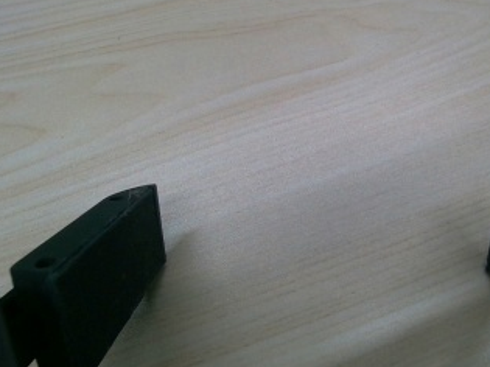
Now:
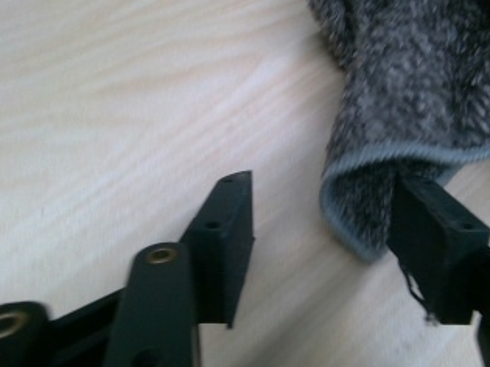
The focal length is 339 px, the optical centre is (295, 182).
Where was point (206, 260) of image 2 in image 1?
on the gripper
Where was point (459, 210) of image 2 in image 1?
on the gripper
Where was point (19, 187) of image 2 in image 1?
[392, 34]
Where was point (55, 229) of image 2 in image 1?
[424, 67]
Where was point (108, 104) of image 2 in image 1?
out of view
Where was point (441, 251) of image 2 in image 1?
on the gripper
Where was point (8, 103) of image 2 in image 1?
out of view
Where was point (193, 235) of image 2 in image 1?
on the gripper
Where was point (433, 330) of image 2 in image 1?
out of view
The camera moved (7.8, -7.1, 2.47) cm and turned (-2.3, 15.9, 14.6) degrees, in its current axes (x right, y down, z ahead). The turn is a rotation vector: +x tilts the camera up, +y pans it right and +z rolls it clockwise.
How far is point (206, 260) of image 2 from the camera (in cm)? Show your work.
In image 1: it moves with the camera, so can't triangulate
Estimated depth ≈ 7.1 cm
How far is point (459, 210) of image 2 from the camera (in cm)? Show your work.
In image 1: it moves with the camera, so can't triangulate
Estimated depth ≈ 7.6 cm
